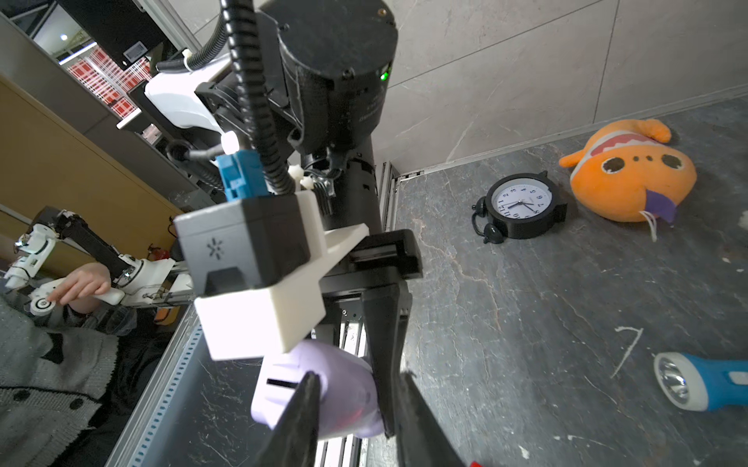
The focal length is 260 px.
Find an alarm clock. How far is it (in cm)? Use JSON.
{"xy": [523, 206], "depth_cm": 43.0}
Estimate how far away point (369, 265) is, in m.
0.15
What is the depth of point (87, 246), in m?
0.72
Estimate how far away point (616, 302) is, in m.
0.33
